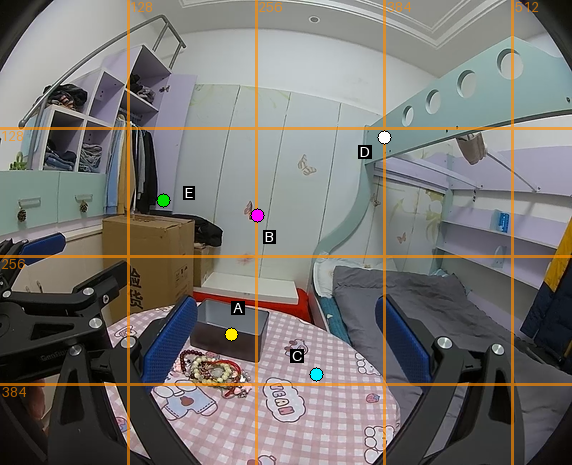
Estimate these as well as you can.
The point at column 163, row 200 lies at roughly 1.446 metres from the camera.
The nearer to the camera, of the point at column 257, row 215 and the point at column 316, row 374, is the point at column 316, row 374.
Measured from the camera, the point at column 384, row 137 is 1.162 metres away.
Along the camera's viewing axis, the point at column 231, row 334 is 0.353 metres out.
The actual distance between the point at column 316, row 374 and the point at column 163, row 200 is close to 1.541 metres.
